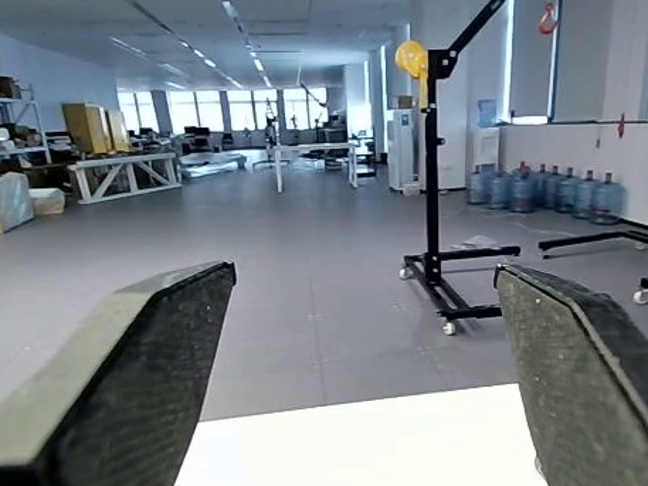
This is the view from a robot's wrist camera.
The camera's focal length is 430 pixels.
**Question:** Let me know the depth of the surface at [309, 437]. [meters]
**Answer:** 0.444

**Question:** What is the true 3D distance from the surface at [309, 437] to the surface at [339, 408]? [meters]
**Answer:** 0.050

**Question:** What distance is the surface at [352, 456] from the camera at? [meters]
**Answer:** 0.414

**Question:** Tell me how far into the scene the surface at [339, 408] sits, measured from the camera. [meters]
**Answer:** 0.480

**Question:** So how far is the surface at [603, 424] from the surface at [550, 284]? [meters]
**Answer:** 0.025

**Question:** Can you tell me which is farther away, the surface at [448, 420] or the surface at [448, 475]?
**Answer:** surface at [448, 420]

